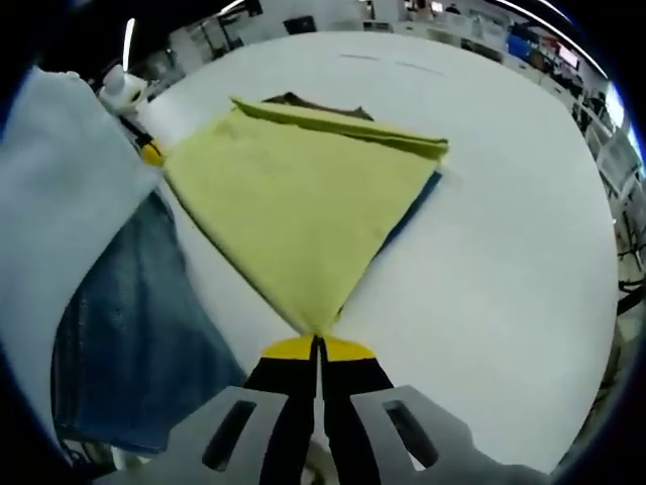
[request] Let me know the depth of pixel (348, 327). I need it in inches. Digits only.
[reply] 4.9
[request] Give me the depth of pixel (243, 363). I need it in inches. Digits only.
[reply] 4.9
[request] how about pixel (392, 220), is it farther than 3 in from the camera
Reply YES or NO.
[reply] YES
